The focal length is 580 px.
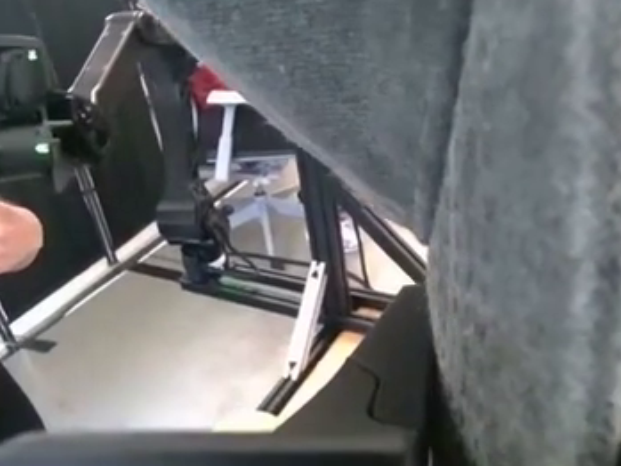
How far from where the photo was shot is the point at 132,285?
9.010ft

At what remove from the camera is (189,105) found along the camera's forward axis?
0.847m

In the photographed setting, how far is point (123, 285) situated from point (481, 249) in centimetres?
284.1

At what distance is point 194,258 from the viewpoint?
0.936 meters

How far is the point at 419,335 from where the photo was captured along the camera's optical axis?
3.26 inches

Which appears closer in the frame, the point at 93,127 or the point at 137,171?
the point at 93,127

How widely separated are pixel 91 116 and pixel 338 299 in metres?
0.381

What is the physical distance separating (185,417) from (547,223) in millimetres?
2018

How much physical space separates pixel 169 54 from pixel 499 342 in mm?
812

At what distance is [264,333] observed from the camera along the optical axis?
2247 mm

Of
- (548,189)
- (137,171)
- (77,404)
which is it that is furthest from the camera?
(137,171)

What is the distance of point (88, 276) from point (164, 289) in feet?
1.515

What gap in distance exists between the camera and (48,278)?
2.765 meters

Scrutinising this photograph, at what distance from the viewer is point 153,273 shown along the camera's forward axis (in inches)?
110.58

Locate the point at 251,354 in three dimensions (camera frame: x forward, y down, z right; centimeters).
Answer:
(214.4, 44.2, -20.7)

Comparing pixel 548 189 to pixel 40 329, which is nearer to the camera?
pixel 548 189

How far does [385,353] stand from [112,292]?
2817 millimetres

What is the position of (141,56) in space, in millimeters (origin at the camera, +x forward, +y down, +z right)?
(773, -230, -217)

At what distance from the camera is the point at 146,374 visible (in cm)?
217.5

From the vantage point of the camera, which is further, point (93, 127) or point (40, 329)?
point (40, 329)

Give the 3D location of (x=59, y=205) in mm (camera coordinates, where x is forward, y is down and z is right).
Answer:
(2734, -125, -1120)

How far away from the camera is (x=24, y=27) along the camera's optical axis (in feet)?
8.243

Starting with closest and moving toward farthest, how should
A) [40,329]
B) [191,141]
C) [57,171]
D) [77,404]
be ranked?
[57,171], [191,141], [77,404], [40,329]
